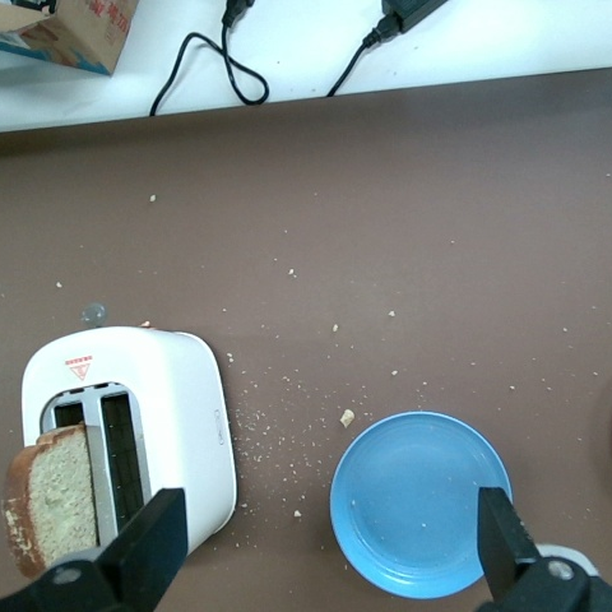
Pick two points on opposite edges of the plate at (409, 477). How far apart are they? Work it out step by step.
True size ≈ 19.7 cm
Opposite edges: (383, 589), (449, 417)
Size in the image = √((449 - 383)² + (589 - 417)²) = 184 px
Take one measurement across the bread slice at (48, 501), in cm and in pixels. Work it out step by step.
True size ≈ 7.1 cm
Opposite edges: (4, 506), (92, 497)
Size in the image = √((92 - 4)² + (506 - 497)²) = 88 px
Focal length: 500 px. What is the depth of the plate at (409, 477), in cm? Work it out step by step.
Depth = focal length × true size / size in the image = 500 × 19.7 / 184 = 53.5 cm
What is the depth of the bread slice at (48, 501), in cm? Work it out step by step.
Depth = focal length × true size / size in the image = 500 × 7.1 / 88 = 40.3 cm
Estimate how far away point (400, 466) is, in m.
0.56
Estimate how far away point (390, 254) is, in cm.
59.5
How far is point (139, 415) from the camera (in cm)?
42.2
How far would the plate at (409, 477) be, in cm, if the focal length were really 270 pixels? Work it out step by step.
Depth = focal length × true size / size in the image = 270 × 19.7 / 184 = 28.9 cm
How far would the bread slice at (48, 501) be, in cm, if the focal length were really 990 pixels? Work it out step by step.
Depth = focal length × true size / size in the image = 990 × 7.1 / 88 = 79.9 cm
